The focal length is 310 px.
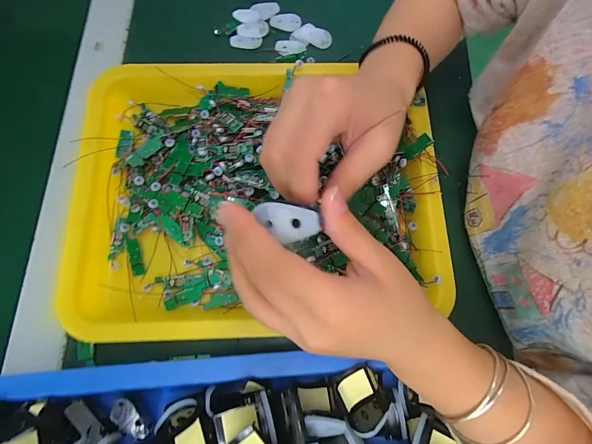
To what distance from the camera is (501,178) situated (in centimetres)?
24.2

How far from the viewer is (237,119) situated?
30.5cm

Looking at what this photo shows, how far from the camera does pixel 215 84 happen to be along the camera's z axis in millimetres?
319

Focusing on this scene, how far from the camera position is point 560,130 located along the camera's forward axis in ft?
0.650

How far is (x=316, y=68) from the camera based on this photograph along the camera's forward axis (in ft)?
1.053

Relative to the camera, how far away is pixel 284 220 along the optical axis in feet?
0.515

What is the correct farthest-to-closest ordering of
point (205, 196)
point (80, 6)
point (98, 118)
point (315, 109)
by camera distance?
1. point (80, 6)
2. point (98, 118)
3. point (205, 196)
4. point (315, 109)

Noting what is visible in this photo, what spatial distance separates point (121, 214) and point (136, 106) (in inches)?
4.60

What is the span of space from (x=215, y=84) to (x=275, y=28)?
0.117 metres

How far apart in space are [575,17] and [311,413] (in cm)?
29.6

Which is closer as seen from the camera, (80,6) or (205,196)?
(205,196)

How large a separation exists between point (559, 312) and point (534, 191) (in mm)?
83

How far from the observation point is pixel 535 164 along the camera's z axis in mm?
215

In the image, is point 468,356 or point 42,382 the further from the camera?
point 42,382

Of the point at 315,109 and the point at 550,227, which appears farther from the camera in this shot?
the point at 550,227

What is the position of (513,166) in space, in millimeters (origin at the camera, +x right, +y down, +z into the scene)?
(161, -41, 231)

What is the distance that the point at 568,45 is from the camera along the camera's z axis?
0.605 ft

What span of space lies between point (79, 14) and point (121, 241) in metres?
1.593

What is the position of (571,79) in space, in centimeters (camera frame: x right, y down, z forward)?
(16.6, -8.6, 18.8)

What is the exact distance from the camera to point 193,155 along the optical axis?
0.987 feet

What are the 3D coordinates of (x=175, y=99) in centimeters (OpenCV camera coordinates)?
(-12.8, -13.0, 32.9)

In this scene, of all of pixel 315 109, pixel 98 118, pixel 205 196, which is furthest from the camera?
pixel 98 118

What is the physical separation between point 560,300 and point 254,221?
0.682 ft
